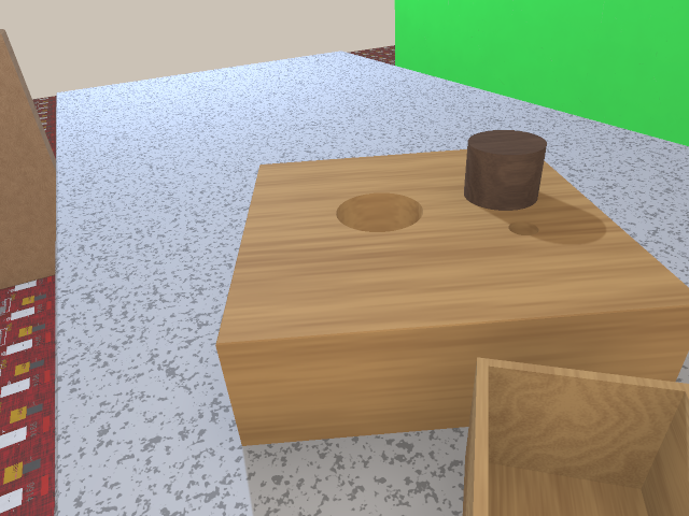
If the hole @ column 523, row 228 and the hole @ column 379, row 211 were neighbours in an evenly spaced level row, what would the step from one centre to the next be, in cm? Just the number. 7.4
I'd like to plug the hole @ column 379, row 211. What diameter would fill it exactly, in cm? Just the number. 4.7
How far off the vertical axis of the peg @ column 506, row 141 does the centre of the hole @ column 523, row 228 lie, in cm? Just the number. 4.0
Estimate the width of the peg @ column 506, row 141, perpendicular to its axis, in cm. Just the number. 4.0
